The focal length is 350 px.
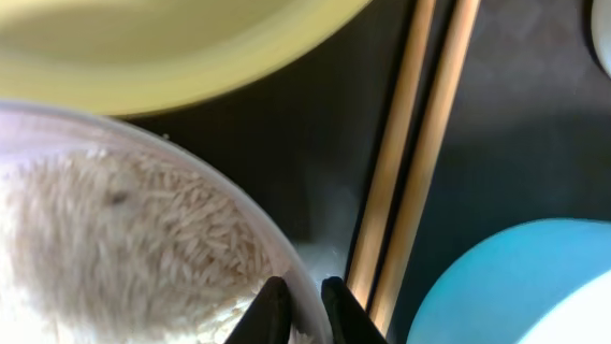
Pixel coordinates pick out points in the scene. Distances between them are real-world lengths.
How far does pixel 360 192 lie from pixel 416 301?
45 mm

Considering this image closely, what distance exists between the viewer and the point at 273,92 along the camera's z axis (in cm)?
9.9

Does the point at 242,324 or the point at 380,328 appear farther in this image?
the point at 380,328

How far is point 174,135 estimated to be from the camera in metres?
0.097

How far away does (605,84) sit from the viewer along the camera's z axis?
0.113m

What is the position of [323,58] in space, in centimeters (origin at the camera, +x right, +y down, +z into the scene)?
(0.5, -3.2, 9.9)

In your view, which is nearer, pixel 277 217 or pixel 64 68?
pixel 64 68

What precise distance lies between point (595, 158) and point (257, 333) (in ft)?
0.412

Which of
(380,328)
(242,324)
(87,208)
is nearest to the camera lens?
(242,324)

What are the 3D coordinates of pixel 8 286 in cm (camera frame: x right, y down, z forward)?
(-8.5, 3.3, 9.8)

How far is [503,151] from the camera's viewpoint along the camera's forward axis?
11.3cm

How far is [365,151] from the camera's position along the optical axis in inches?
4.18

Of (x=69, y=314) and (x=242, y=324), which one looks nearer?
(x=242, y=324)

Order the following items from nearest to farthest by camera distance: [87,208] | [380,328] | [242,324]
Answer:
[242,324]
[87,208]
[380,328]

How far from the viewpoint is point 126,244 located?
0.099m

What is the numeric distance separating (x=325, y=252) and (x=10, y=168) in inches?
3.63

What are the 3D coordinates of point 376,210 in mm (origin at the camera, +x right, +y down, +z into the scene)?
(22, 12, 109)

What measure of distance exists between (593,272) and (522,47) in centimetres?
6.7

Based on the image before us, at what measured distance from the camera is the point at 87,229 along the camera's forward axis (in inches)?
3.83

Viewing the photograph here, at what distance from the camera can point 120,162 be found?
0.095 m

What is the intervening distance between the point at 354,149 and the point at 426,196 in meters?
0.028

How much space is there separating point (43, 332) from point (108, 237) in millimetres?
36

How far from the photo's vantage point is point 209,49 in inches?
3.45
